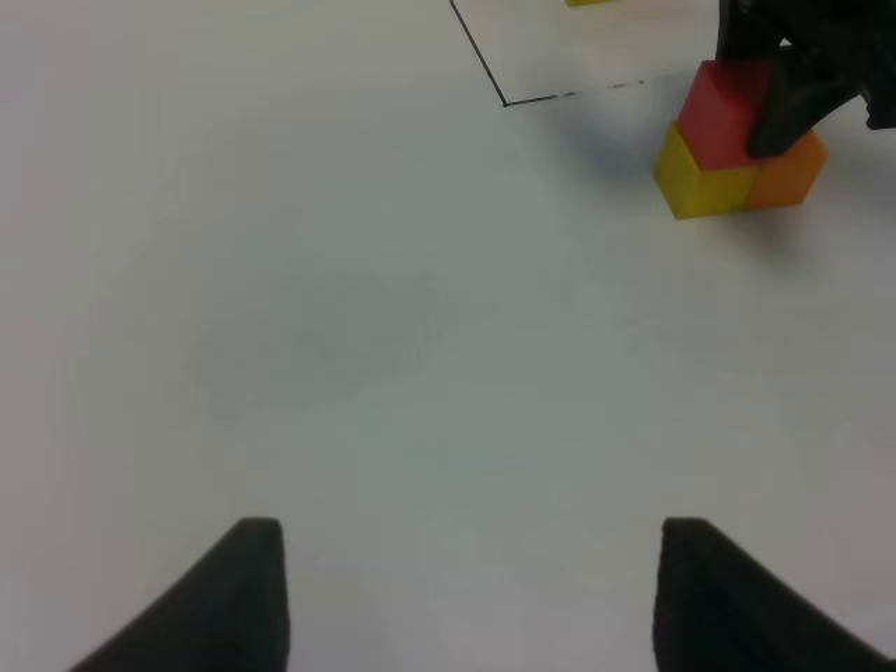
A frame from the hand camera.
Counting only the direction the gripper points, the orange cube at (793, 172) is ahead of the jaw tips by 36 centimeters.
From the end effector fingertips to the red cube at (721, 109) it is 36 centimeters.
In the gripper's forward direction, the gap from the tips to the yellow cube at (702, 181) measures 35 centimeters.
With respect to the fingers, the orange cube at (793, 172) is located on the right.
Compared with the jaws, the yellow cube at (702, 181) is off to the right.
